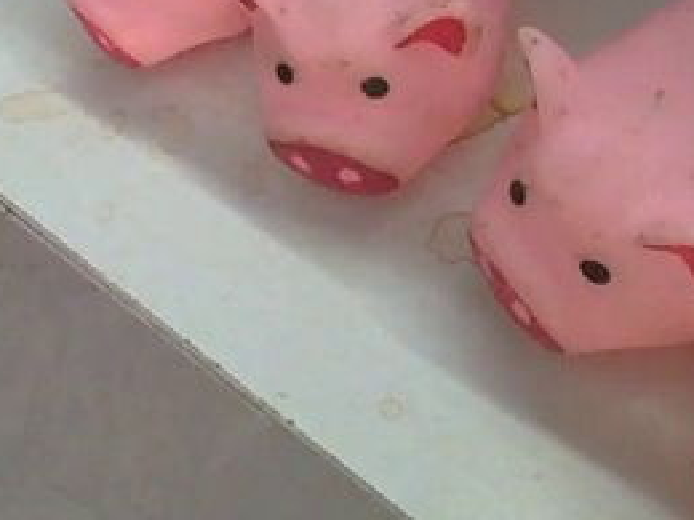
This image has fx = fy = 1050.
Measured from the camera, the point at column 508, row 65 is 0.143 meters away.
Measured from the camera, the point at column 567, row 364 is 0.130 meters away.
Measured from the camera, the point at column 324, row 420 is 0.133 meters away.
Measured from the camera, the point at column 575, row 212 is 0.111 meters away.
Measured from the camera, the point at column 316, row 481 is 0.472 meters away.
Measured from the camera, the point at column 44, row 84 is 0.163 meters away.
